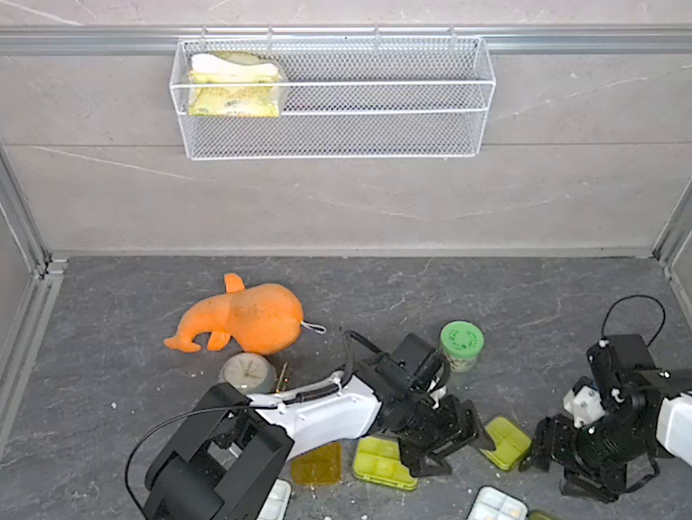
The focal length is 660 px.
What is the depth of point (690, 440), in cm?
58.9
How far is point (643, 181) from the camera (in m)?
1.144
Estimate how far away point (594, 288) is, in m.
1.187
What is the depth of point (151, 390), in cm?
105.2
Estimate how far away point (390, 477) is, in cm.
93.7
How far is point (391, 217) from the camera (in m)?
1.208
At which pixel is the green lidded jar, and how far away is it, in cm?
(461, 343), 104.0 cm
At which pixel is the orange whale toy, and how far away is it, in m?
(264, 318), 1.037 m
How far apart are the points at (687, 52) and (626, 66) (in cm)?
8.2
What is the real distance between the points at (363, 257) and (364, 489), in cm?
45.8
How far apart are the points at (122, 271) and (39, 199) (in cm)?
18.9
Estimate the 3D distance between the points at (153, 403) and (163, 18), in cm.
56.8
